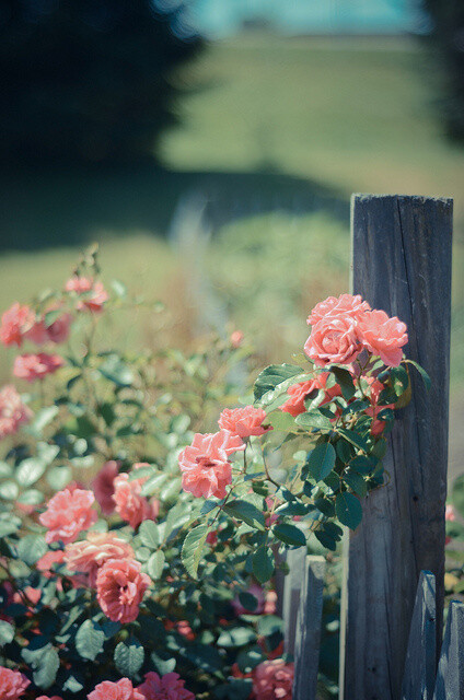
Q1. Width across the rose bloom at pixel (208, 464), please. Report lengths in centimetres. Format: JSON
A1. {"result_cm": 7.7}

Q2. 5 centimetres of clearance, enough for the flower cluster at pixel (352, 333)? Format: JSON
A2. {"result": false}

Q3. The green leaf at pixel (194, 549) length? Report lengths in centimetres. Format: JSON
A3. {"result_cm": 5.3}

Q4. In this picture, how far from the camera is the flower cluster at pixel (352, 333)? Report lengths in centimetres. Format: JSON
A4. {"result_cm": 101.4}

